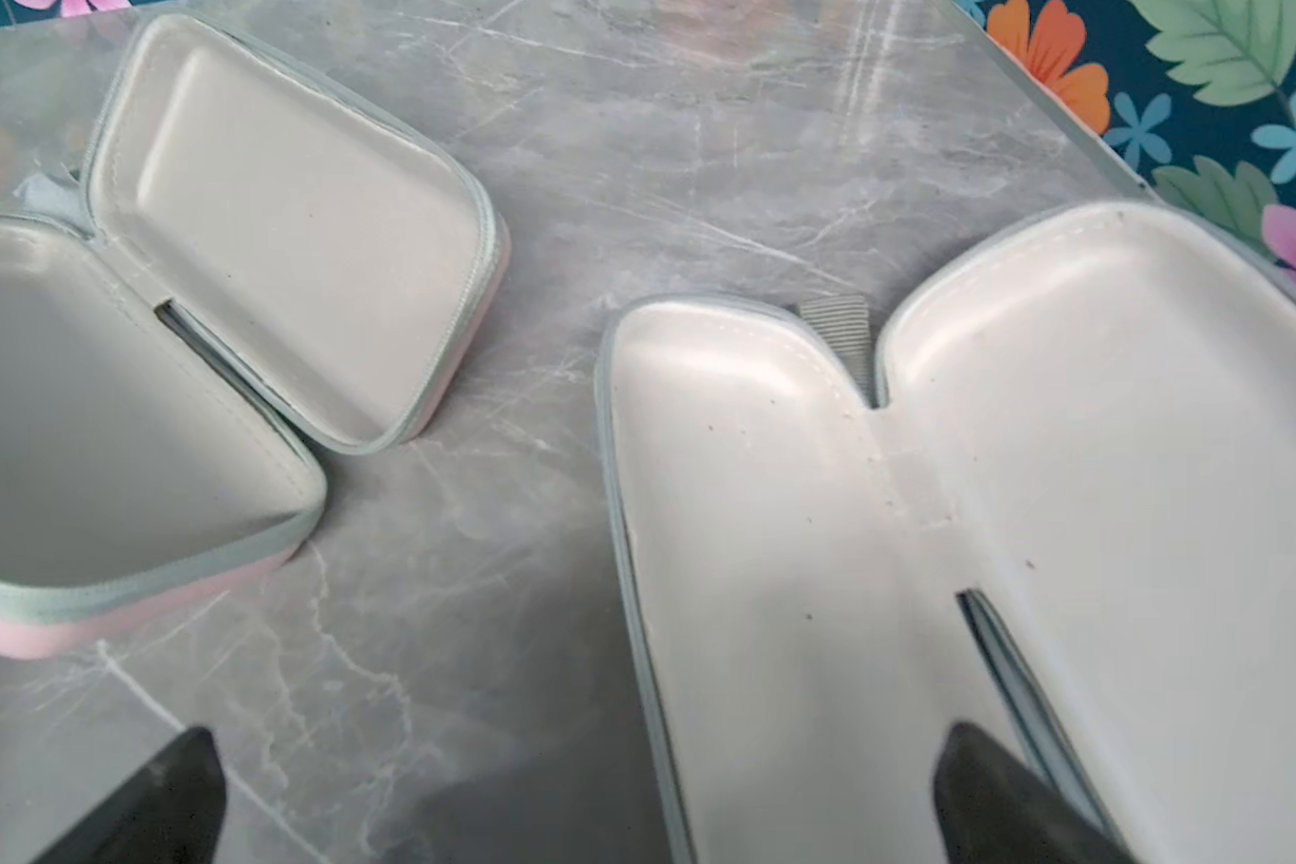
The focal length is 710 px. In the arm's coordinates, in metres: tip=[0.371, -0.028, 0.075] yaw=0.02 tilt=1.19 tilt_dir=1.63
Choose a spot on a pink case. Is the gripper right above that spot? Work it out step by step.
Pink case: at (41, 382)
Where the gripper would land: (585, 854)
Gap right in the picture ≈ -0.143 m
Gap up in the picture ≈ 0.095 m
Picture right, in the arm's axes = (cos(yaw), sin(yaw)) = (cos(0.02), sin(0.02)) = (1.000, 0.020)
Picture up, in the arm's axes = (-sin(yaw), cos(yaw)) = (-0.020, 1.000)
Move = gap right * picture right + gap up * picture up = -0.143 * (1.000, 0.020) + 0.095 * (-0.020, 1.000) = (-0.145, 0.092) m
New position = tip + move = (0.371, -0.028) + (-0.145, 0.092) = (0.226, 0.064) m
Distance to move = sqrt((-0.145)^2 + 0.092^2) = 0.172 m
Lined up (within 0.02 m)? 0.172 >= 0.02, so no
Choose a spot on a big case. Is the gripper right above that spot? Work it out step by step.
Big case: at (1157, 567)
Where the gripper would land: (585, 854)
Gap right in the picture ≈ 0.123 m
Gap up in the picture ≈ 0.046 m
Picture right, in the arm's axes = (cos(yaw), sin(yaw)) = (cos(0.02), sin(0.02)) = (1.000, 0.020)
Picture up, in the arm's axes = (-sin(yaw), cos(yaw)) = (-0.020, 1.000)
Move = gap right * picture right + gap up * picture up = 0.123 * (1.000, 0.020) + 0.046 * (-0.020, 1.000) = (0.122, 0.048) m
New position = tip + move = (0.371, -0.028) + (0.122, 0.048) = (0.493, 0.020) m
Distance to move = sqrt(0.122^2 + 0.048^2) = 0.131 m
Lined up (within 0.02 m)? 0.131 >= 0.02, so no
